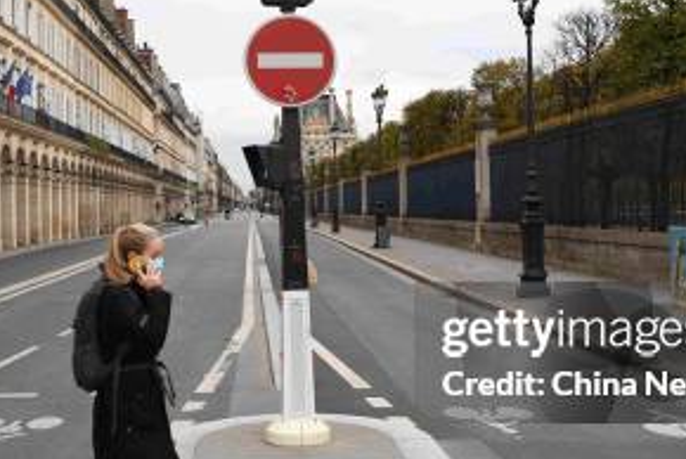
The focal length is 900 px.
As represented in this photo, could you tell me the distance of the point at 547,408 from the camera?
8.30 metres

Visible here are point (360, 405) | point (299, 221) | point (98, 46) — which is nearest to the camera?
point (299, 221)

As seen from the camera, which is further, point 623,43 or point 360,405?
point 623,43

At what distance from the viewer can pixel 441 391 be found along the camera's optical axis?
9.13 m

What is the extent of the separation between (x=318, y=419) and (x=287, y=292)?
1.18m

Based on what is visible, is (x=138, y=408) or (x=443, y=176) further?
(x=443, y=176)

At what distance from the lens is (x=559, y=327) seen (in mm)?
12960

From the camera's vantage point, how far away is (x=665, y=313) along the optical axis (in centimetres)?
1275

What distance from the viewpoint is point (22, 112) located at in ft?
140

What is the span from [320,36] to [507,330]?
328 inches

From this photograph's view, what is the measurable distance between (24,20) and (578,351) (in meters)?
39.5

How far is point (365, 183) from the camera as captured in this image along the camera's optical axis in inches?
2298

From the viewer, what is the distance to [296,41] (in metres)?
6.18

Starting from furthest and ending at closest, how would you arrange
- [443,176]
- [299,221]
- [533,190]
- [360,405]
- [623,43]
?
[623,43]
[443,176]
[533,190]
[360,405]
[299,221]

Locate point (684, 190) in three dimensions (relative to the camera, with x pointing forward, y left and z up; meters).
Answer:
(15.74, -5.83, 0.69)

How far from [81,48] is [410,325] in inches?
1960

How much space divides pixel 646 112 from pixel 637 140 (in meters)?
0.71

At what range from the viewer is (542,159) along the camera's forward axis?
76.3 ft

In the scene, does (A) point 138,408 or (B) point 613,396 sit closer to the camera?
(A) point 138,408

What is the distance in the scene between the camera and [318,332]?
13.3m

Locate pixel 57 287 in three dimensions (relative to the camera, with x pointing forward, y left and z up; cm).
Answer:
(2091, 677, -137)

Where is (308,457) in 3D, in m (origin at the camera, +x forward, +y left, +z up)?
(6.03, 0.24, -1.52)

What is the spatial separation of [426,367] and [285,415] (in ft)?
13.9
